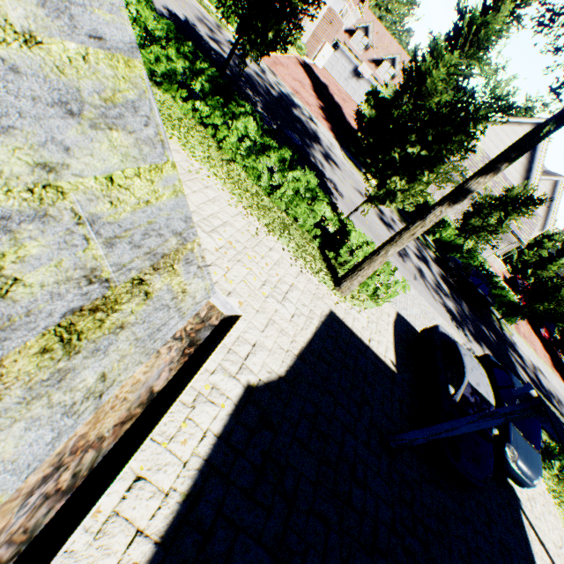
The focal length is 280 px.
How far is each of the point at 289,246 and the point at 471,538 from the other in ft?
29.1

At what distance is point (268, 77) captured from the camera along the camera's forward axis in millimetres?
20375

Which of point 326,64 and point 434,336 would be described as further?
point 326,64

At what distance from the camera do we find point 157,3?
1424 centimetres

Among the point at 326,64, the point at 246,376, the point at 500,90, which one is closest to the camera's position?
the point at 246,376

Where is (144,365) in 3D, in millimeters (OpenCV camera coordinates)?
(-587, 356, 1207)

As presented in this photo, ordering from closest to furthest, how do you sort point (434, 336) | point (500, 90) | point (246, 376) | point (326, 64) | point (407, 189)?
point (246, 376) → point (434, 336) → point (407, 189) → point (326, 64) → point (500, 90)

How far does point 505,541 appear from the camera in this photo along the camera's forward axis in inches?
300

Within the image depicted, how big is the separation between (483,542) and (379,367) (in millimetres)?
4667

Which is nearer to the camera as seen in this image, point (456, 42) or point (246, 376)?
point (246, 376)

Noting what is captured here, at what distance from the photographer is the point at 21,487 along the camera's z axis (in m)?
0.81

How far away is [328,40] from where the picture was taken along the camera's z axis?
31.3 meters

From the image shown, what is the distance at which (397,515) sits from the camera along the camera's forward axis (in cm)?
581

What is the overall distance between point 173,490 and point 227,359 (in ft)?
6.87

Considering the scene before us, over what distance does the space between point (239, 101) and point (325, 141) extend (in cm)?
1296

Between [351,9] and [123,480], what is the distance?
138 feet

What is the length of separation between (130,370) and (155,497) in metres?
3.72

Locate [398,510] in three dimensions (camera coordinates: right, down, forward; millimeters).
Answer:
(2444, 4786, 5902)

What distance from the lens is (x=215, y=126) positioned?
1025 centimetres

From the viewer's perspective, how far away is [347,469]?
566 centimetres

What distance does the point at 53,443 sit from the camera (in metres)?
0.74

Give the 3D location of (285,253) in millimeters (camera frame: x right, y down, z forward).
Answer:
(95, -882, 8688)

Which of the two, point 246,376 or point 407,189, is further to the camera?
point 407,189
